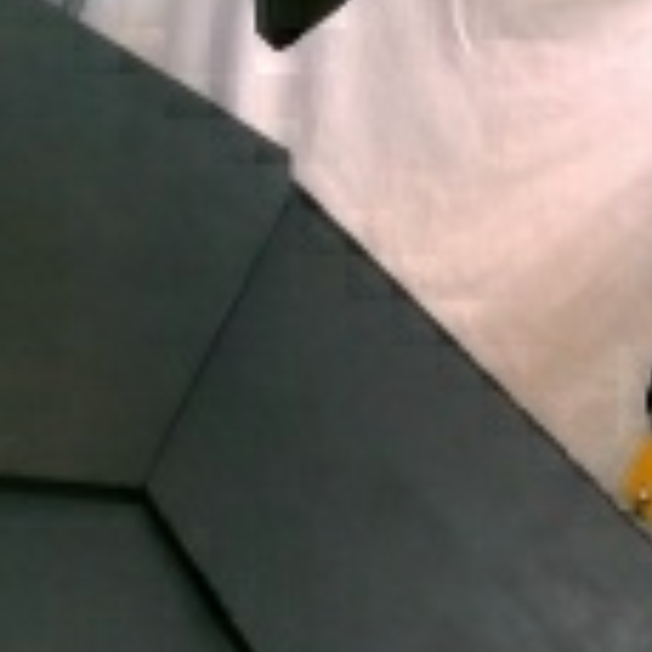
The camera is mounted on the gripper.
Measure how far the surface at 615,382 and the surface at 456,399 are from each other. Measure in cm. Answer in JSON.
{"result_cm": 13.5}

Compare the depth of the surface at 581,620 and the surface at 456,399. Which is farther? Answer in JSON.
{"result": "surface at 456,399"}

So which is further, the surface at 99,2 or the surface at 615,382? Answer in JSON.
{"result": "surface at 99,2"}

